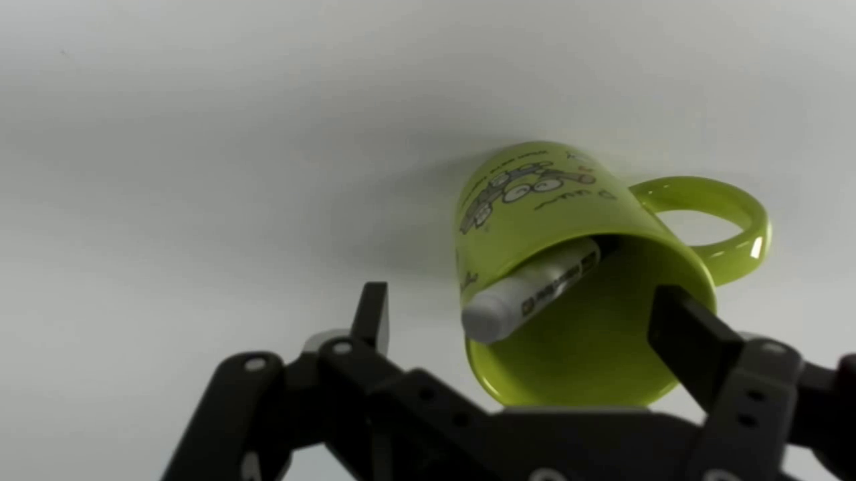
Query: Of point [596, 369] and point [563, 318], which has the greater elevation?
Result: point [596, 369]
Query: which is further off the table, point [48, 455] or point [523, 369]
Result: point [523, 369]
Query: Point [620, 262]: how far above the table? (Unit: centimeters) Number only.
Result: 3.8
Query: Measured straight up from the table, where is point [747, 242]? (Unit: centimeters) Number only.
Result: 7.1
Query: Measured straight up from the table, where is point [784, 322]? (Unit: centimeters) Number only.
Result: 0.0
